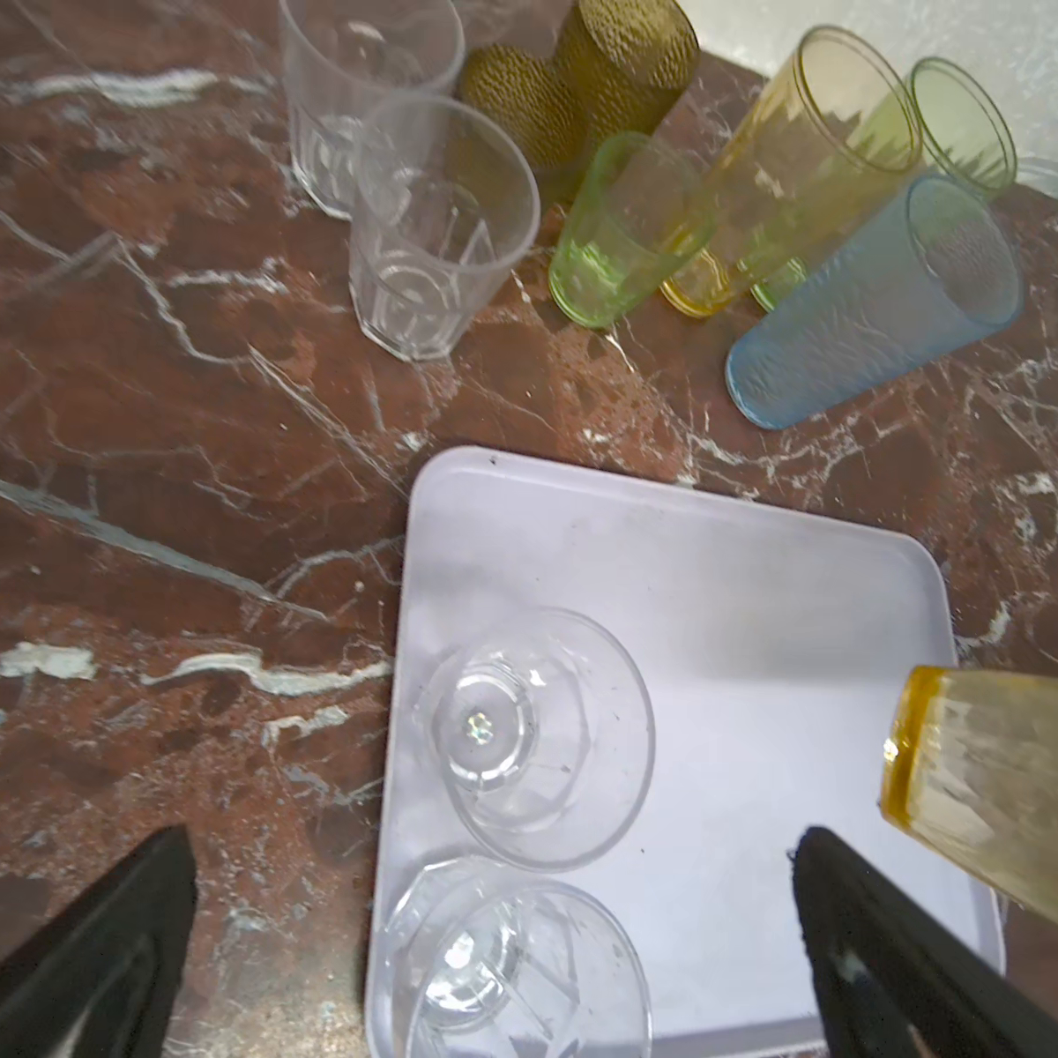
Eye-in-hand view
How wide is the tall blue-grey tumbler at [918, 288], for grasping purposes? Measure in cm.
About 7.1 centimeters

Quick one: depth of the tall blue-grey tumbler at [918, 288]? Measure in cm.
About 28.7 centimeters

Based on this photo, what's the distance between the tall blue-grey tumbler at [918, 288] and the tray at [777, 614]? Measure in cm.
About 18.4 centimeters

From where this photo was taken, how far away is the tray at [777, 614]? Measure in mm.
About 375 millimeters

